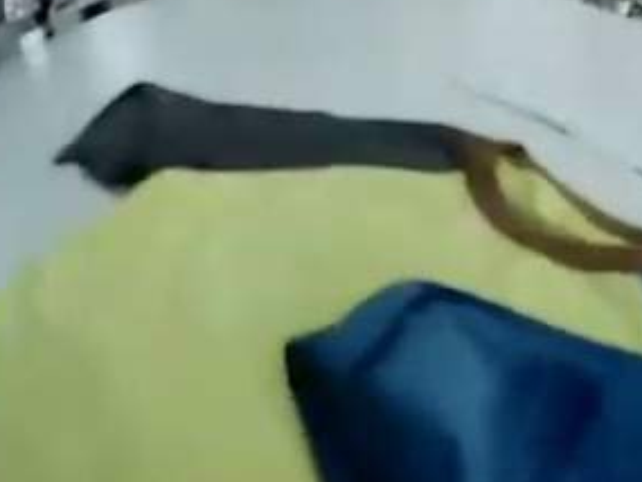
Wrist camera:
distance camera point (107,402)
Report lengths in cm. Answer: about 16.3 cm
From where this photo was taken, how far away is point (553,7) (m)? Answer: about 0.689 m
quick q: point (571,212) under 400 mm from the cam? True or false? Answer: true
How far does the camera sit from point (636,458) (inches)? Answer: about 4.5 in
